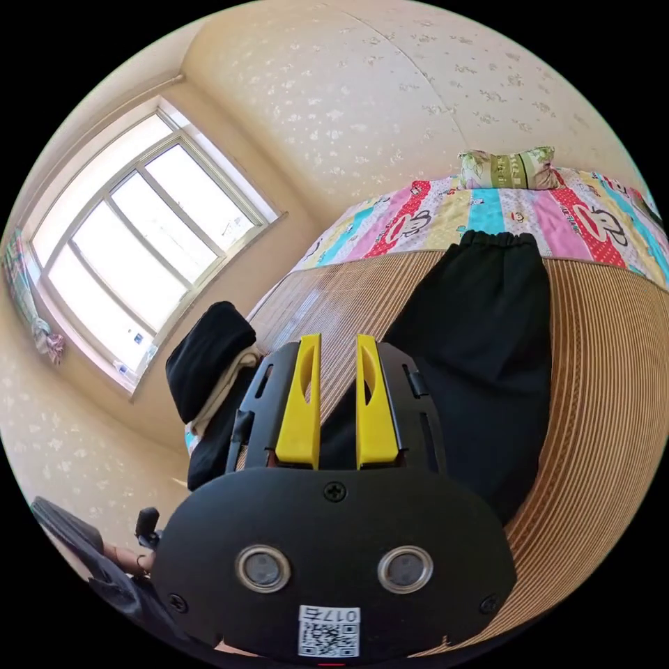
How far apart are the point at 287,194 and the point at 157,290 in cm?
179.3

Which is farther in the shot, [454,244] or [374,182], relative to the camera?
[374,182]

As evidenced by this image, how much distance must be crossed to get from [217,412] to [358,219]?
1.500m

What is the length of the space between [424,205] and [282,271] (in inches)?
63.33

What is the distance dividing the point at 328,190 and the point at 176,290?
189.0 cm

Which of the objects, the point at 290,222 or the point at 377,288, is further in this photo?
the point at 290,222

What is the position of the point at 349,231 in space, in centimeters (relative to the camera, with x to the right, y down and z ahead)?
(12.5, -76.1, 121.7)

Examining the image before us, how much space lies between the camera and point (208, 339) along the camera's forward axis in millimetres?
669

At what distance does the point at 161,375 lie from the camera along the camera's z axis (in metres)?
1.543

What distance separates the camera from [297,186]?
182.0cm

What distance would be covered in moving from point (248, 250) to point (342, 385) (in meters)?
1.954

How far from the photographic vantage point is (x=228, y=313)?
2.364 ft

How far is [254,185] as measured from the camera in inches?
64.61

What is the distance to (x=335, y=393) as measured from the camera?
1.492 ft

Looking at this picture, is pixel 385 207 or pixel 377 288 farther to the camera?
pixel 385 207

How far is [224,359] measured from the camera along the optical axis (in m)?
0.658

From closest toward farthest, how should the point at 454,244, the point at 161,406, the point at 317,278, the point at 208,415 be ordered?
1. the point at 454,244
2. the point at 208,415
3. the point at 317,278
4. the point at 161,406

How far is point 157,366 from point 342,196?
252.3 centimetres

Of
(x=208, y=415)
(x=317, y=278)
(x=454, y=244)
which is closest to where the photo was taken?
(x=454, y=244)

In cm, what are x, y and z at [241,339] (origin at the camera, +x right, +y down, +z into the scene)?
(-33.4, -1.3, 68.7)

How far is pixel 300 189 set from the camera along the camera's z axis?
1850 millimetres

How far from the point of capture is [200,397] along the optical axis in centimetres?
64.2

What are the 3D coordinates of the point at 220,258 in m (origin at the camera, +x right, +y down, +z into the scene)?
(-1.201, -0.914, 1.824)
